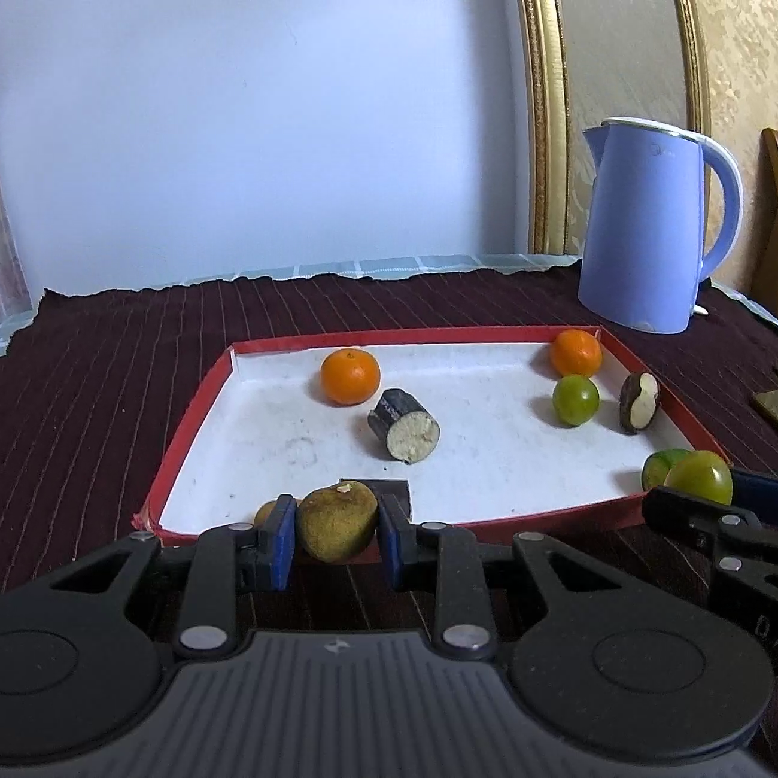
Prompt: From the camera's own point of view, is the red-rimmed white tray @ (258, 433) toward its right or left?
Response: left

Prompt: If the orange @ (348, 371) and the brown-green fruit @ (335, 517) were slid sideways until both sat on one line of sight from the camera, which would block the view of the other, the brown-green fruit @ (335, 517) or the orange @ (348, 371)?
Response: the brown-green fruit

